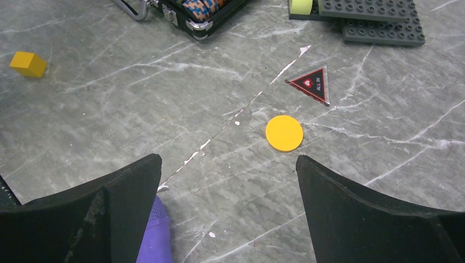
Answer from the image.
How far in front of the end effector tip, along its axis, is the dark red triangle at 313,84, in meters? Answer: Roughly 0.193 meters
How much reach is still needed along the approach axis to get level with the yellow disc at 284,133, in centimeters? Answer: Roughly 11.9 centimeters
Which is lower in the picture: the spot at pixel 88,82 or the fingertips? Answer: The fingertips
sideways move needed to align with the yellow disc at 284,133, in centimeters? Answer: Right: 6.8 centimeters
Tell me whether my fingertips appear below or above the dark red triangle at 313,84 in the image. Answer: Below
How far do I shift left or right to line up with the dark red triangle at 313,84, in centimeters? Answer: Right: 11.7 centimeters
